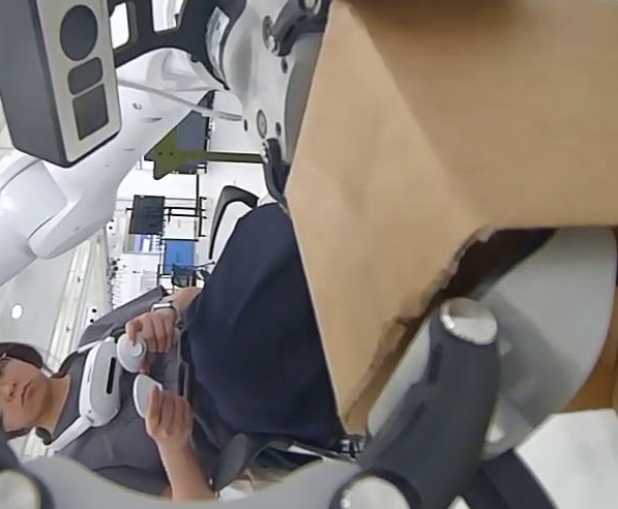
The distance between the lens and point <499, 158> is 0.09 meters.
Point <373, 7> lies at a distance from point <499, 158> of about 0.05 meters.
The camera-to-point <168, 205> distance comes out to 5.78 meters.
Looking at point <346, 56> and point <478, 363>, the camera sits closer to point <478, 363>.
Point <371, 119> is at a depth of 0.11 meters.
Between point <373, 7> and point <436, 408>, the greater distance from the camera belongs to point <373, 7>.
